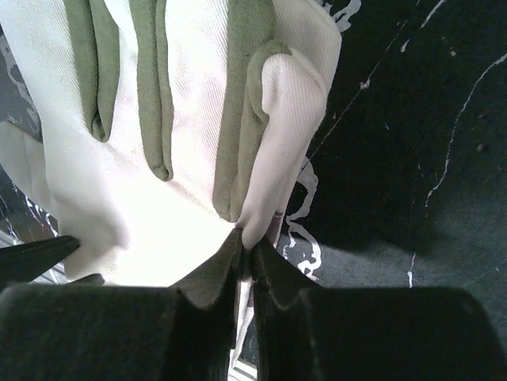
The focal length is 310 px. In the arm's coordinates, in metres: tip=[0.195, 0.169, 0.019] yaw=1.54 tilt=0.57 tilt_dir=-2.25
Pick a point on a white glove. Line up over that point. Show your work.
White glove: at (182, 115)
Going straight down, the gripper lands at: (256, 225)
Gap right in the image ~ -0.024 m
Gap up in the image ~ 0.057 m
Image right, in the arm's axes = (cos(yaw), sin(yaw)) = (cos(1.54), sin(1.54)) = (0.031, 1.000)
Image up, in the arm's axes = (-sin(yaw), cos(yaw)) = (-1.000, 0.031)
Move = gap right * image right + gap up * image up = -0.024 * (0.031, 1.000) + 0.057 * (-1.000, 0.031) = (-0.058, -0.022) m
Goal = tip + move = (0.195, 0.169) + (-0.058, -0.022) = (0.137, 0.147) m
Length of the move = sqrt((-0.058)**2 + (-0.022)**2) = 0.062 m
Lined up to begin with (within 0.02 m)? 0.062 >= 0.02, so no
